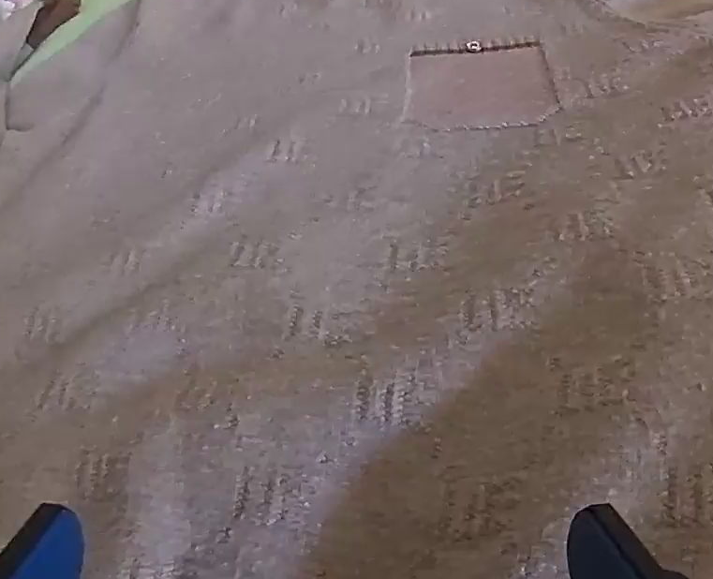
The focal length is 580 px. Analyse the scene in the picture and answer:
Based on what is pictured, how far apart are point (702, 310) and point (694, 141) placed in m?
0.097

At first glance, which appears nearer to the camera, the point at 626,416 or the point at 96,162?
the point at 626,416

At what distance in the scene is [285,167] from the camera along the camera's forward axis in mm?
282

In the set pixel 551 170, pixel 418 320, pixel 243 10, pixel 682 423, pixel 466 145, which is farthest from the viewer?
pixel 243 10

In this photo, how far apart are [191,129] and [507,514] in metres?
0.277

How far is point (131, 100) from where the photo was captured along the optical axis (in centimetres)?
37.2

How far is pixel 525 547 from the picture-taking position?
0.138m

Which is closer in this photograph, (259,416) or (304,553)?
(304,553)

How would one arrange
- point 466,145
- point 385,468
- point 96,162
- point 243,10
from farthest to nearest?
point 243,10 > point 96,162 > point 466,145 > point 385,468

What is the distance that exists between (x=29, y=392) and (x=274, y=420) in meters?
0.116

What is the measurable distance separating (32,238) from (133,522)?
19.7 centimetres

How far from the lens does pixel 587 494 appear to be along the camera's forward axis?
0.462ft

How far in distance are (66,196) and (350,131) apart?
17.1cm

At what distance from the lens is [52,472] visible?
0.186 m

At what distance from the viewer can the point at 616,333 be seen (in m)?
0.175

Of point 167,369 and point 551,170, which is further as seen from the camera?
point 551,170

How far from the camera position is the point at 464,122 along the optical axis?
0.922ft

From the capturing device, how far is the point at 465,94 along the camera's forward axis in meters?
0.297

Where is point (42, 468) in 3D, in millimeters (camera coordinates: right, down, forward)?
(-119, 66, 188)

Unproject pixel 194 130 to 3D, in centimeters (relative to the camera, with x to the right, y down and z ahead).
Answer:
(-9.4, -9.5, 32.5)

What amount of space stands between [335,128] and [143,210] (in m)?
0.108

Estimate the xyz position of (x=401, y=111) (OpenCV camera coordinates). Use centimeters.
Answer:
(2.4, -9.4, 29.6)

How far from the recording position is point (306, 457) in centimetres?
17.5
